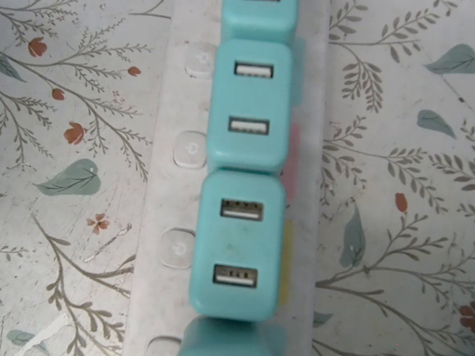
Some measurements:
### Give me the range from the camera to the free teal socket @ [253, 68].
a) 1.2 inches b) 4.1 inches c) 7.6 inches d) 2.2 inches
b

### What's farther from the viewpoint: the white power strip @ [161, 313] or the teal socket block @ [240, 212]?
a) the teal socket block b) the white power strip
b

### What gripper opening do I need for the free teal socket @ [253, 68]?
1.0 inches.

